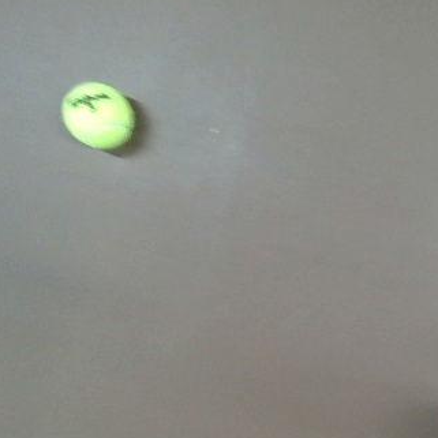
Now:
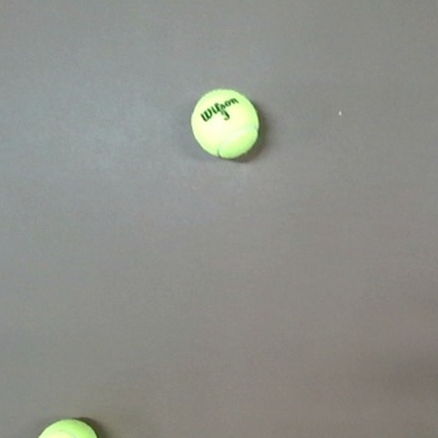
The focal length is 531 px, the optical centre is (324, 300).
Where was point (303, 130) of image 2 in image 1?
[177, 138]
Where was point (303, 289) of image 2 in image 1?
[149, 287]
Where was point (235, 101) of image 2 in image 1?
[106, 97]
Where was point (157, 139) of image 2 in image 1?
[40, 116]
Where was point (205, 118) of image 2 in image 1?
[73, 105]
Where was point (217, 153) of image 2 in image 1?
[83, 140]
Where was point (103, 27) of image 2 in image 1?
[8, 1]
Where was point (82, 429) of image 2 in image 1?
out of view
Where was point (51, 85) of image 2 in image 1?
out of view
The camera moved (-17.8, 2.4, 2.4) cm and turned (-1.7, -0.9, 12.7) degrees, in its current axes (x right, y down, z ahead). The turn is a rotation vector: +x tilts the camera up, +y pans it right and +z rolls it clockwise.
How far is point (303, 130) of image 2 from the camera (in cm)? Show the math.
Match in image 1: (177, 138)
Lens distortion: small
Corrected for the turn = (177, 138) rotated by (1.7, 0.9, -12.7) degrees = (151, 157)
Parallax in x = 151 - 303 = -152 px
Pixels from centre = 151 - 324 = -173 px
Depth = (focal length * move right - pixels from centre * move ahead) / parallax = (531 * (-17.8) - (-173) * 2.4) / (-152) = (-9451.8 - (-415.2)) / (-152) = -9036.6 / (-152) = 59.5 cm
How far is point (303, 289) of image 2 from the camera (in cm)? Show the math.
Match in image 1: (149, 287)
Lens distortion: small
Corrected for the turn = (149, 287) rotated by (1.7, 0.9, -12.7) degrees = (158, 309)
Parallax in x = 158 - 303 = -145 px
Pixels from centre = 158 - 324 = -166 px
Depth = (focal length * move right - pixels from centre * move ahead) / parallax = (531 * (-17.8) - (-166) * 2.4) / (-145) = (-9451.8 - (-398.4)) / (-145) = -9053.4 / (-145) = 62.4 cm
